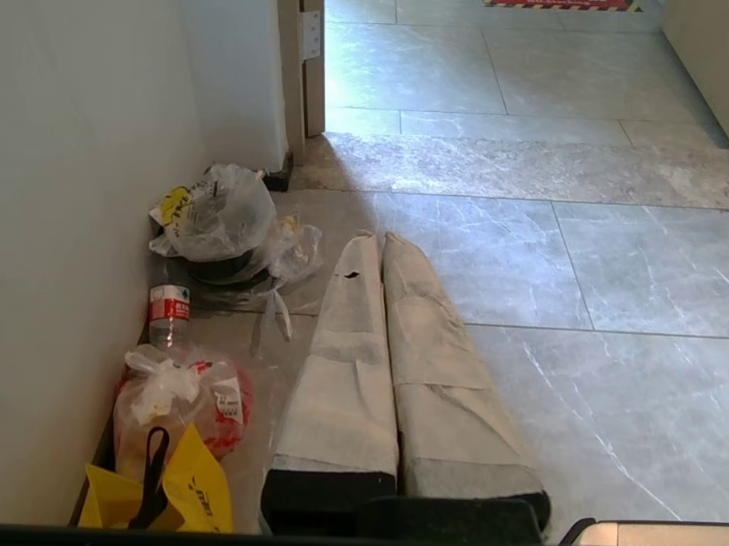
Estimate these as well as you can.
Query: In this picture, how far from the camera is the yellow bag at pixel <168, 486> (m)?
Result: 0.498
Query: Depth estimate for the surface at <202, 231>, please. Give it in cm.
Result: 81.5
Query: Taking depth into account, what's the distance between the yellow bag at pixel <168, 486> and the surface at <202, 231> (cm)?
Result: 42.7
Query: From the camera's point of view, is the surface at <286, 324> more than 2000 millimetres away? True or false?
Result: False
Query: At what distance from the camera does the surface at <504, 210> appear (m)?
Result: 1.192
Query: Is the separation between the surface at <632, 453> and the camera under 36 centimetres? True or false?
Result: False
